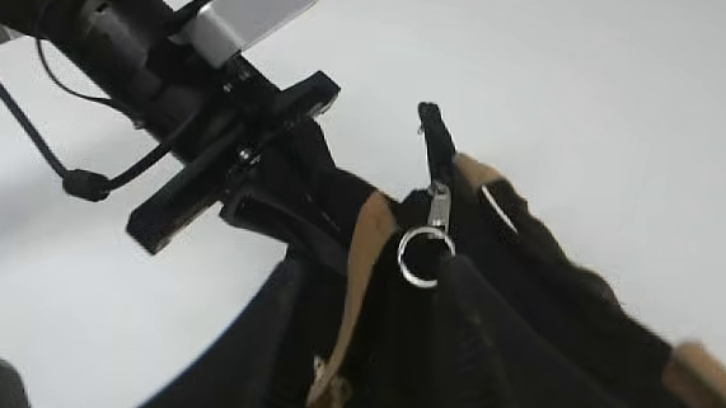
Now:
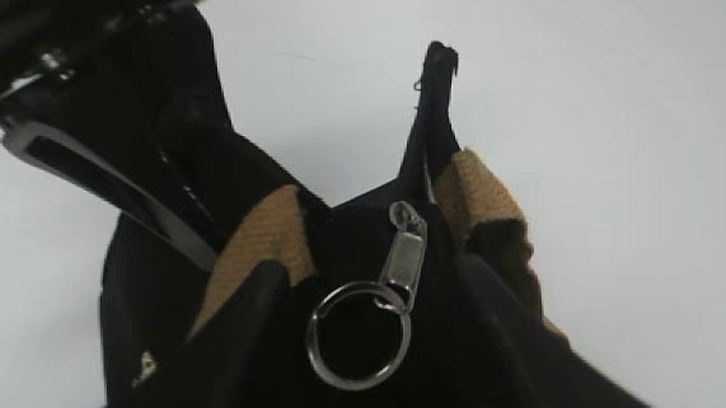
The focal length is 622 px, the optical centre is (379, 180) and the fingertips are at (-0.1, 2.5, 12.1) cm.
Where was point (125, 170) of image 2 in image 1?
[292, 209]
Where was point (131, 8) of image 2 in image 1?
[278, 123]
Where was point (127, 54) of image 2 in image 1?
[282, 145]
